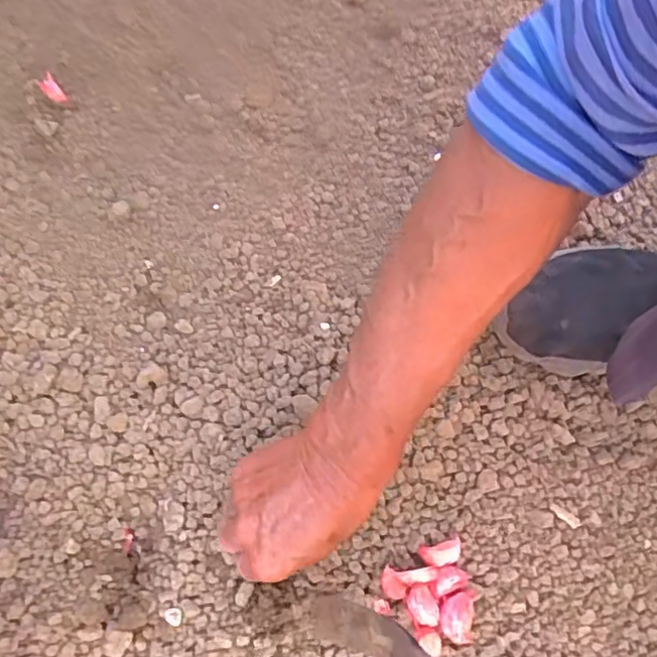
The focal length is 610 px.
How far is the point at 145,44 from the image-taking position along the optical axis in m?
0.605

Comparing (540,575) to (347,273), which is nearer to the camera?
(540,575)

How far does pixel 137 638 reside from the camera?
445 mm

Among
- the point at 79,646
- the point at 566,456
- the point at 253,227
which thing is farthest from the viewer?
the point at 253,227

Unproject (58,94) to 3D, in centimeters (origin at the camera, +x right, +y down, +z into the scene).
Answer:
(-26.2, -22.8, 59.7)

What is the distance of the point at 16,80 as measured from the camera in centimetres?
58.3

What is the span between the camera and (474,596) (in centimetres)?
46.3

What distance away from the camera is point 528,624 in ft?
1.511

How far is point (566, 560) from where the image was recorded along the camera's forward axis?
47.7cm

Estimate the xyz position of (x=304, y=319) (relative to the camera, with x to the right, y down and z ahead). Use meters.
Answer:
(-0.020, -0.007, 0.528)

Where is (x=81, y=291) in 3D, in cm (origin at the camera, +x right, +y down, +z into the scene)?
(-21.4, -3.2, 53.0)

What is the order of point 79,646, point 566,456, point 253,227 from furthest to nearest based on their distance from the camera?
point 253,227 > point 566,456 > point 79,646

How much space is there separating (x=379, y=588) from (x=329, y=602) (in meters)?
0.061

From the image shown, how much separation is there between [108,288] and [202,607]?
10.67 inches

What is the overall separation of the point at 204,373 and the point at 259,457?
127mm

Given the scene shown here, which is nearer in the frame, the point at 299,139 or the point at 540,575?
the point at 540,575

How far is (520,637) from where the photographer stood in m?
0.457

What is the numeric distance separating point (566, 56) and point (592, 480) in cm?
35.4

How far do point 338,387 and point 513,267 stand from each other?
128 millimetres

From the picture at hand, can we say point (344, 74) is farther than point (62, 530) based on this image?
Yes

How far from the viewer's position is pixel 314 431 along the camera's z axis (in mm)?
384

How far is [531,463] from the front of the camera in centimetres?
50.0

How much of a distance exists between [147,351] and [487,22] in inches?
18.44
